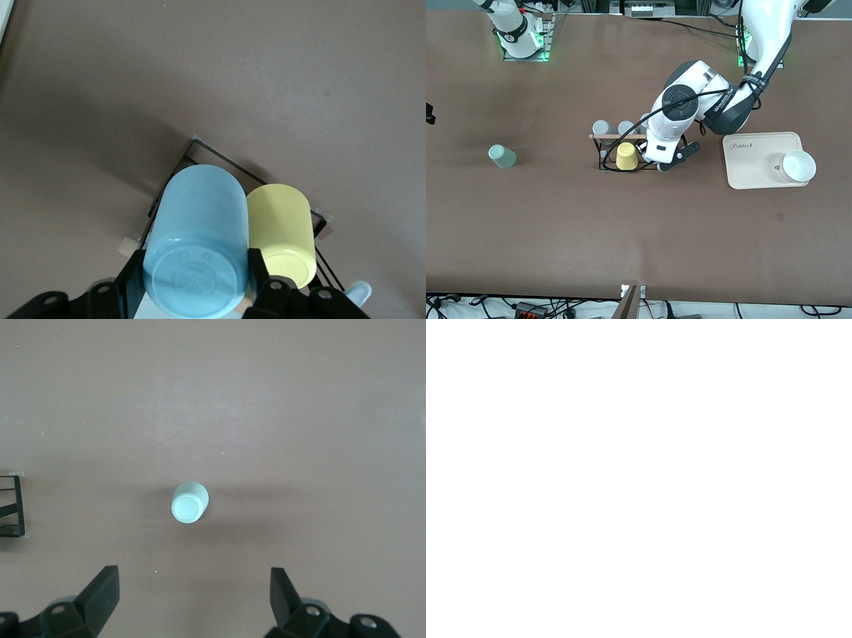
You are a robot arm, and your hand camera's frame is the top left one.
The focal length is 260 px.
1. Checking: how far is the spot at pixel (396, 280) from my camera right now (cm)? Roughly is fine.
I'd estimate 42 cm.
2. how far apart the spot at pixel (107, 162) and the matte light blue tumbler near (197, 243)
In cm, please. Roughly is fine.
roughly 27 cm
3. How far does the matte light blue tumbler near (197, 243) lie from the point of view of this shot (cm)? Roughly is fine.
It's roughly 12 cm from the lens.
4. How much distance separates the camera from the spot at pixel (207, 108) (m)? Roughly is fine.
About 0.34 m.
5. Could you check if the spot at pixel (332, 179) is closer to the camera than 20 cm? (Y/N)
N.
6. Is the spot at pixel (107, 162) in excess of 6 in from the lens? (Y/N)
Y.
